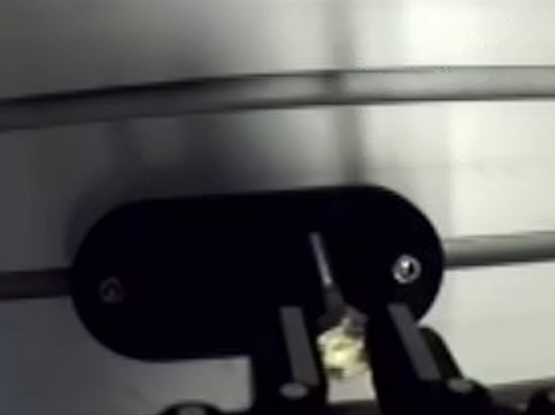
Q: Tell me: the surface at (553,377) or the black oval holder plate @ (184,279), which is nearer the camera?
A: Looks like the black oval holder plate @ (184,279).
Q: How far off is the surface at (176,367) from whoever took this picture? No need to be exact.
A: Somewhere near 22 cm.
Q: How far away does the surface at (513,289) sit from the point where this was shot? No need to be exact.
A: Estimated at 23 cm.
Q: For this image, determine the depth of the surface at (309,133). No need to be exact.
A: 21 cm or so.
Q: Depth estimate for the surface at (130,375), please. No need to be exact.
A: It's about 22 cm away.
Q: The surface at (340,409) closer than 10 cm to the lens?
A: no
